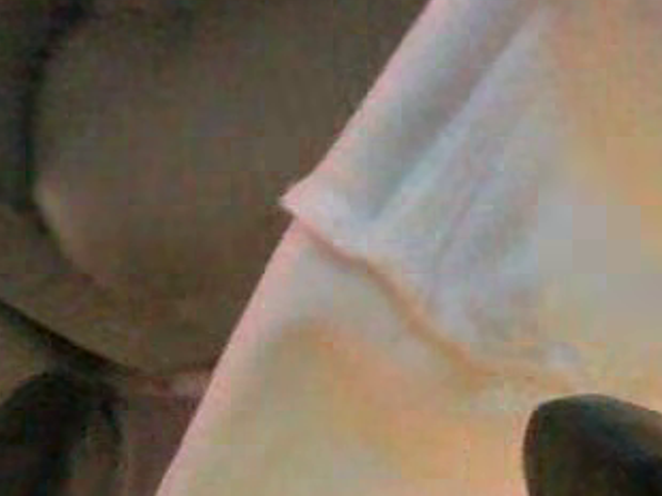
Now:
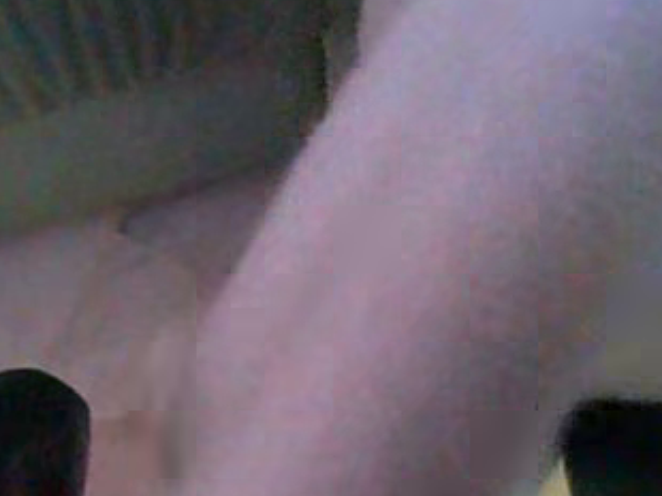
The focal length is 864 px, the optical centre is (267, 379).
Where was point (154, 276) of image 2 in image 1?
hidden
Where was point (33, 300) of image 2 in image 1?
hidden
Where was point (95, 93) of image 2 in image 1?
hidden
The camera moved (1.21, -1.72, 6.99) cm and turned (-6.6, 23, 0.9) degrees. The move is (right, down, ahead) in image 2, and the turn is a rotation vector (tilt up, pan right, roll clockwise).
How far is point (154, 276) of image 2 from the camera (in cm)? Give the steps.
Same point in image 1: hidden, so can't triangulate
Estimated depth ≈ 84.7 cm
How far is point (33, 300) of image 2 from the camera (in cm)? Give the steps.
Same point in image 1: hidden, so can't triangulate
Estimated depth ≈ 85.6 cm
